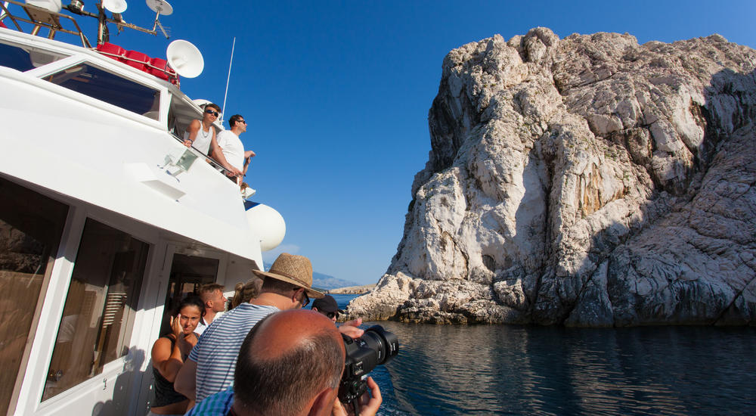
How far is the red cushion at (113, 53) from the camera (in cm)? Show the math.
Edges: (98, 45), (125, 55)
Physical size ≈ 36.7 cm
Size in the image = √((125 − 98)² + (55 − 45)²) = 29 px
Focal length ≈ 330 px
Depth = focal length × physical size / size in the image = 330 × 36.7 / 29 = 417.6 cm
